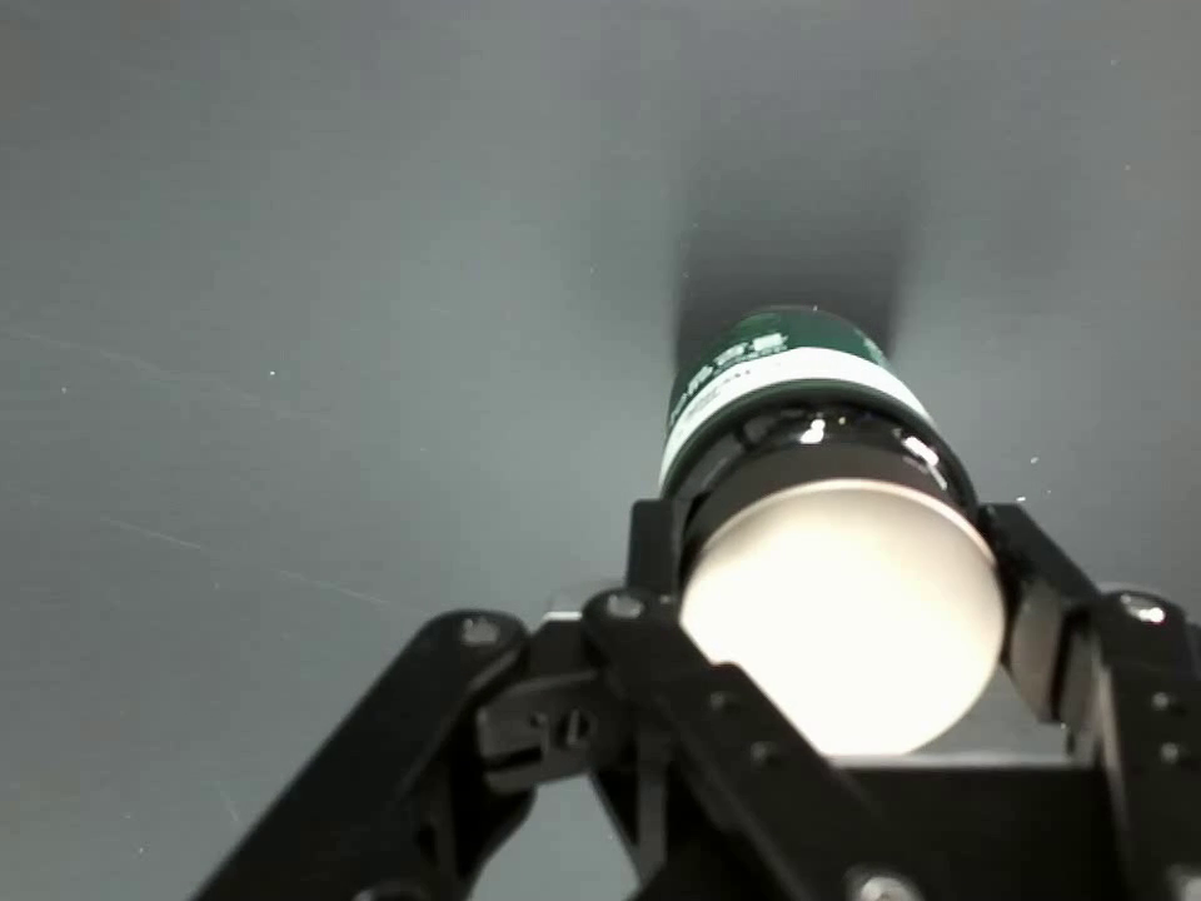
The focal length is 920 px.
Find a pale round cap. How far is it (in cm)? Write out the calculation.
Position in the image: (841, 596)
Edges: (746, 511), (974, 704)
Apparent span = sqrt((974 - 746)^2 + (704 - 511)^2) = 299 px
Physical span ≈ 5.0 cm
Depth = focal length * physical span / apparent span = 920 * 5.0 / 299 = 15.4 cm
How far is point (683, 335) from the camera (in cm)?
27.5
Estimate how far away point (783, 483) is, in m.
0.146
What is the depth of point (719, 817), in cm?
8.3
